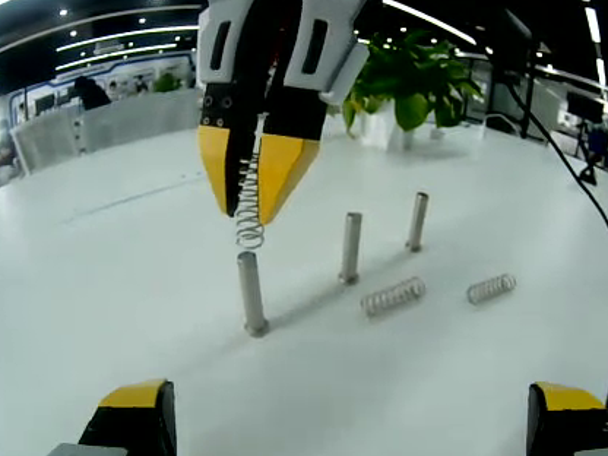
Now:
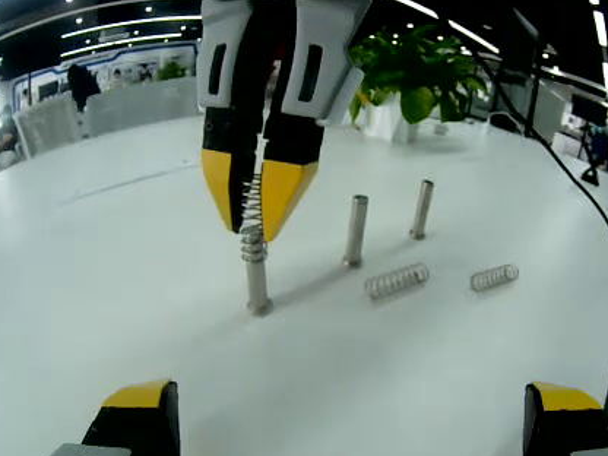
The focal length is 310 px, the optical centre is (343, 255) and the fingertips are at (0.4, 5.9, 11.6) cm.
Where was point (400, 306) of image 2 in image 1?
[397, 323]
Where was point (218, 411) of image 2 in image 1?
[217, 428]
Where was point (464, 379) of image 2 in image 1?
[460, 392]
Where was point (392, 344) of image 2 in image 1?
[388, 360]
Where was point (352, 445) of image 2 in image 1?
out of view
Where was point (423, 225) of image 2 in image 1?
[418, 237]
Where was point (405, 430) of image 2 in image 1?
[403, 444]
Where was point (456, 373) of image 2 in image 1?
[453, 387]
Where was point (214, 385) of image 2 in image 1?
[212, 404]
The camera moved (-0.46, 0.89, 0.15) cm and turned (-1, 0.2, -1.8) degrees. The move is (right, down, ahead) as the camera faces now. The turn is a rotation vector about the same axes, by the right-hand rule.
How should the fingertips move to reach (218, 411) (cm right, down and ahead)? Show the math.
Same point in image 1: (217, 428)
Lens distortion: too large to triangulate
Depth ≈ 13.5 cm
Right of the camera ≈ -6.4 cm
Down from the camera ≈ 8.0 cm
From the fingertips = (right, down, depth) - fingertips = (-6.4, 8.0, 13.5) - (0.4, 5.9, 11.6) = (-6.8, 2.1, 1.9) cm
Is that point where the fingertips would close? no
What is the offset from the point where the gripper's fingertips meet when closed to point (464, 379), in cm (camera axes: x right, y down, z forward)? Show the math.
Same point in image 1: (460, 392)
Lens distortion: too large to triangulate
Depth ≈ 16.6 cm
Right of the camera ≈ 7.2 cm
Down from the camera ≈ 7.5 cm
From the fingertips = (right, down, depth) - fingertips = (7.2, 7.5, 16.6) - (0.4, 5.9, 11.6) = (6.8, 1.6, 5.0) cm
Is that point where the fingertips would close? no
